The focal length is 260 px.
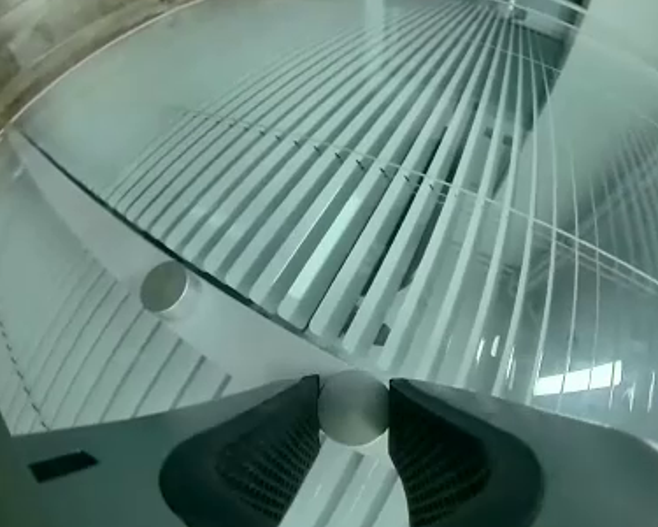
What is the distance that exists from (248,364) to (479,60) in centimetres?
48.7

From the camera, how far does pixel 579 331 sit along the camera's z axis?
132 millimetres

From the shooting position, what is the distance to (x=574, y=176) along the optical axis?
19.0cm

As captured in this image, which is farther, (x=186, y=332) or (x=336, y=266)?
(x=336, y=266)

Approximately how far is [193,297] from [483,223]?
0.647 ft

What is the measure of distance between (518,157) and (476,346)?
19.0cm

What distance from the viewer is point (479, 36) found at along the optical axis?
14.27 inches

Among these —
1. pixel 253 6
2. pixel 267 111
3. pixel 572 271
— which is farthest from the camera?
pixel 253 6

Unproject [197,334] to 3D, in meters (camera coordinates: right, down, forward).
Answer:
(-0.064, 0.035, 0.122)

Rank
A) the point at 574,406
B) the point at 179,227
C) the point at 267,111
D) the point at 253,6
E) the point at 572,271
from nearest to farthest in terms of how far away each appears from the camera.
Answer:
the point at 574,406 → the point at 572,271 → the point at 179,227 → the point at 267,111 → the point at 253,6

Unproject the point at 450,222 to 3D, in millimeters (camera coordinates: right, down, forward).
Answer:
(90, -30, 183)

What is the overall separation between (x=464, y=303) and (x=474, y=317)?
0.011 metres

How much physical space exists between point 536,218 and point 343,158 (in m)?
0.173

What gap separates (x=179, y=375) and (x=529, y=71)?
0.563 meters

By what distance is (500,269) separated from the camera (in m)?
0.162

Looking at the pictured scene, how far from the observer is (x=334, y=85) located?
0.942 feet

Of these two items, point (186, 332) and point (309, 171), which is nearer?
point (186, 332)

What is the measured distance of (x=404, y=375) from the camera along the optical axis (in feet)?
0.463

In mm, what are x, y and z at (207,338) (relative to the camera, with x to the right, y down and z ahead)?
(-58, 36, 122)

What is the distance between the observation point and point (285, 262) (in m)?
0.184

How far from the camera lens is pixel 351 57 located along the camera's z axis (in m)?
0.324

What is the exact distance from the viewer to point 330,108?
0.265 meters

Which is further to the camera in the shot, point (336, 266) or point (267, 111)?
point (267, 111)
